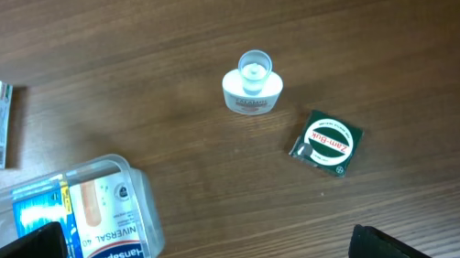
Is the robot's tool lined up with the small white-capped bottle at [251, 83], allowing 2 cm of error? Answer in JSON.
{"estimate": false}
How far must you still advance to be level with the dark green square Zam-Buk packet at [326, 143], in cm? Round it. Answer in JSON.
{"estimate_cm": 25}
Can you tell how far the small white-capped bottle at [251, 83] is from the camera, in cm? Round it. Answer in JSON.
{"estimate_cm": 29}
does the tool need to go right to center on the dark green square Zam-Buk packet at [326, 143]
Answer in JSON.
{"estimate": true}
